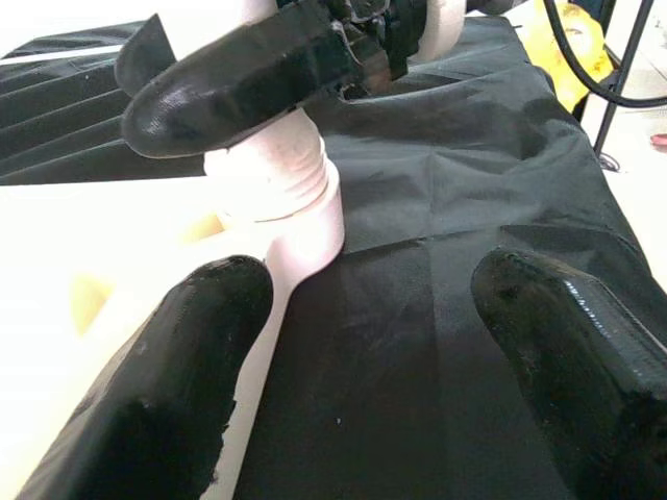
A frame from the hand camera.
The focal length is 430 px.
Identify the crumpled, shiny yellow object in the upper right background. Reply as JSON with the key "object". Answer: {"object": "plastic bag"}
depth from camera for the point at [237, 352]
[inches] Answer: The camera is 3.2 inches from the point at [237, 352].
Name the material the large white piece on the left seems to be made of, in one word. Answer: plastic
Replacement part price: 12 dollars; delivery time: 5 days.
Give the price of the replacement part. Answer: 12 dollars
Is the point at [337, 357] more remote from the camera than the point at [339, 72]? Yes or no? Answer: yes
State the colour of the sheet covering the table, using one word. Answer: black
Say the depth of the corner socket @ [280, 198]. [inches] Answer: Approximately 8.0 inches.
